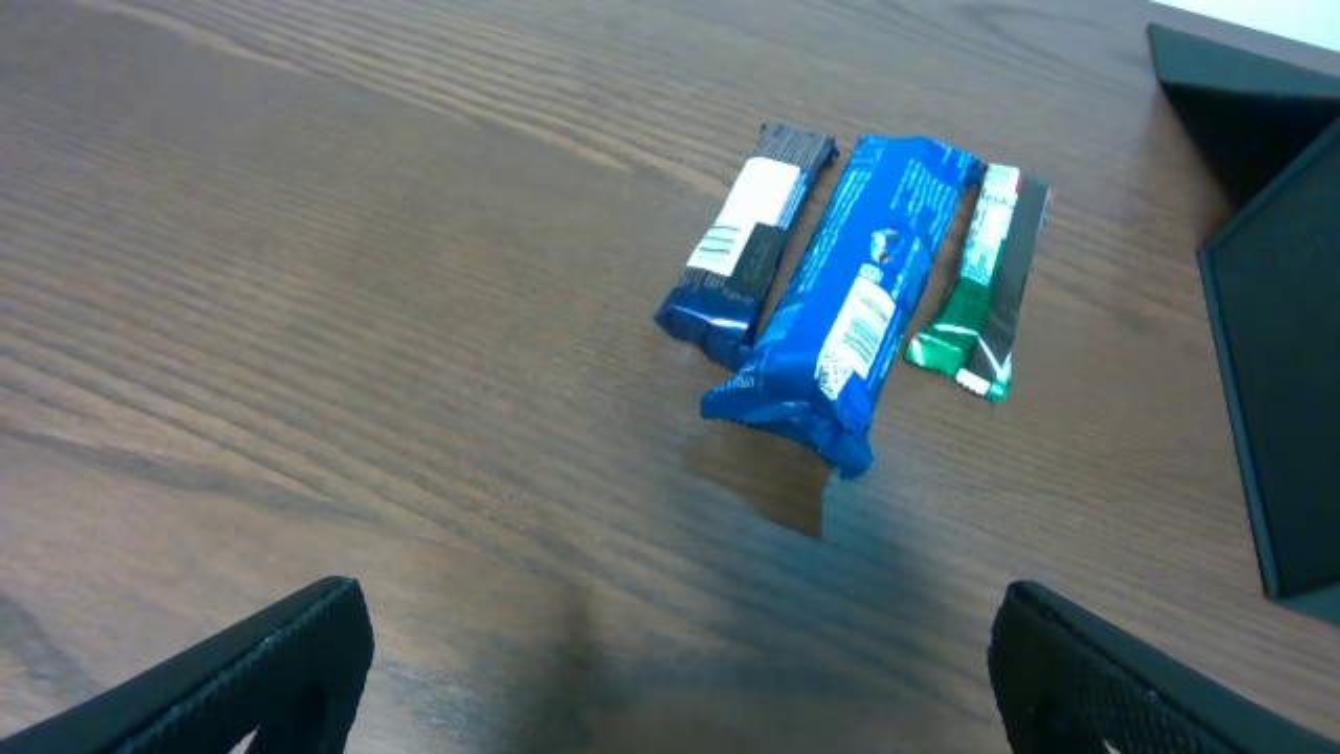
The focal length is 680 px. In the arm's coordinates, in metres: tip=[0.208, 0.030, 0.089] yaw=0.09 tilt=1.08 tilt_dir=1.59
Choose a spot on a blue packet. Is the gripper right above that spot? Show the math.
Blue packet: at (802, 390)
Where the gripper would land: (614, 732)
Gap right in the picture ≈ 0.049 m
Gap up in the picture ≈ 0.090 m
Picture right, in the arm's axes = (cos(yaw), sin(yaw)) = (cos(0.09), sin(0.09)) = (0.996, 0.090)
Picture up, in the arm's axes = (-sin(yaw), cos(yaw)) = (-0.090, 0.996)
Move = gap right * picture right + gap up * picture up = 0.049 * (0.996, 0.090) + 0.090 * (-0.090, 0.996) = (0.041, 0.094) m
New position = tip + move = (0.208, 0.030) + (0.041, 0.094) = (0.249, 0.124) m
Distance to move = sqrt(0.041^2 + 0.094^2) = 0.103 m
Lined up (within 0.02 m)? 0.103 >= 0.02, so no
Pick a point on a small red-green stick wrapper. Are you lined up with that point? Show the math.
Small red-green stick wrapper: at (943, 346)
Where the gripper would land: (614, 732)
Gap right in the picture ≈ 0.113 m
Gap up in the picture ≈ 0.129 m
Picture right, in the arm's axes = (cos(yaw), sin(yaw)) = (cos(0.09), sin(0.09)) = (0.996, 0.090)
Picture up, in the arm's axes = (-sin(yaw), cos(yaw)) = (-0.090, 0.996)
Move = gap right * picture right + gap up * picture up = 0.113 * (0.996, 0.090) + 0.129 * (-0.090, 0.996) = (0.101, 0.139) m
New position = tip + move = (0.208, 0.030) + (0.101, 0.139) = (0.309, 0.169) m
Distance to move = sqrt(0.101^2 + 0.139^2) = 0.172 m
Lined up (within 0.02 m)? 0.172 >= 0.02, so no
